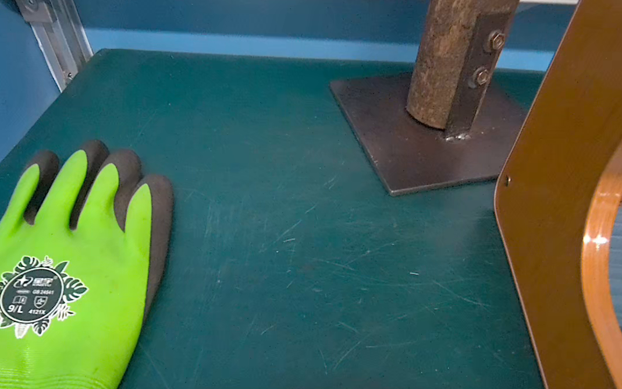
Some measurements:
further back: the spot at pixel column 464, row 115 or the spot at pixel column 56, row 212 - The spot at pixel column 464, row 115.
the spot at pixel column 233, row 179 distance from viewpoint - 0.258 m.
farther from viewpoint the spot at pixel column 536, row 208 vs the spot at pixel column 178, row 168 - The spot at pixel column 178, row 168.
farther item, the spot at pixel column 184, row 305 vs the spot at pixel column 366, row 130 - The spot at pixel column 366, row 130.
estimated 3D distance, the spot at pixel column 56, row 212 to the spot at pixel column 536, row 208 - 0.257 m.
